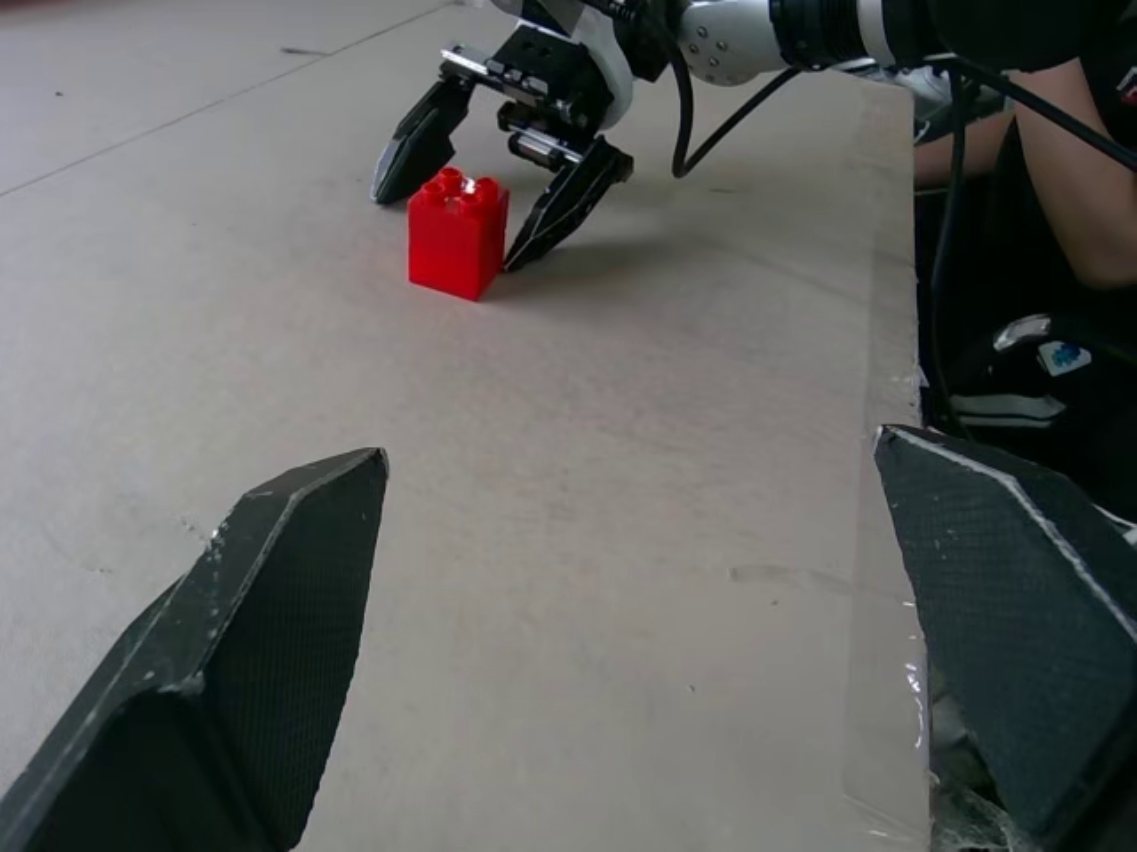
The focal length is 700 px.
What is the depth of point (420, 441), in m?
0.227
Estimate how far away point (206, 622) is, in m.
0.061
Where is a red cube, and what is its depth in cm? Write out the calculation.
Position in the image: (455, 213)
Edges: (451, 294), (461, 173)
Size in the image = sqrt((461 - 451)^2 + (294 - 173)^2) = 121 px
Real size ≈ 4.8 cm
Depth = focal length * real size / size in the image = 700 * 4.8 / 121 = 27.8 cm
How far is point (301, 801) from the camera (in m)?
0.071
